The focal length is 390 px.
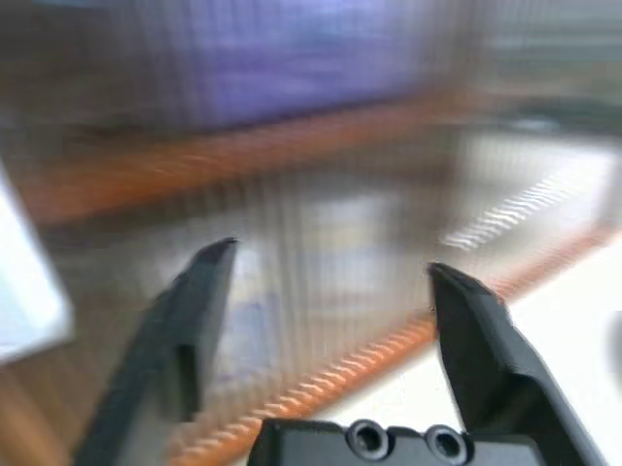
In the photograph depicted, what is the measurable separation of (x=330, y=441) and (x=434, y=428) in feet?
0.07

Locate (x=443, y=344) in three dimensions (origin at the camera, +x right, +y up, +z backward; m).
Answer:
(0.035, -0.029, -0.102)

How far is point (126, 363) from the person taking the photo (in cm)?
7.4

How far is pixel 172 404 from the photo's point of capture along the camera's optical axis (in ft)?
0.26

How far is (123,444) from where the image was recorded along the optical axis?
0.06 meters

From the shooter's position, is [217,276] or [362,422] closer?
[362,422]

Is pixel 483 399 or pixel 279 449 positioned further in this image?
pixel 483 399

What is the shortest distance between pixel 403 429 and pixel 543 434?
0.03 metres

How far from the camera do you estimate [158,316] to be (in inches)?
3.17

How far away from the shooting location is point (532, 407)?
7.2 centimetres

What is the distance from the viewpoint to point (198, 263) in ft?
0.32

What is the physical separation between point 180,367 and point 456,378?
0.211 ft

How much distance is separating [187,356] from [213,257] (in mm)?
29

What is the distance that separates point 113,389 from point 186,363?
0.01 metres

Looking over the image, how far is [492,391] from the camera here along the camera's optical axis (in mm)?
77

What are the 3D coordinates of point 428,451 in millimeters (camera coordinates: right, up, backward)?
(19, -36, -63)

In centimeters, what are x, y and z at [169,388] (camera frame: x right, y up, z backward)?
(-2.9, -3.1, -7.7)

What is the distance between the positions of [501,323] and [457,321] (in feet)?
0.04

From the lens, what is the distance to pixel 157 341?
77mm

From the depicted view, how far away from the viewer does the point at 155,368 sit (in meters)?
0.07

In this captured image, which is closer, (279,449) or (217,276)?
(279,449)
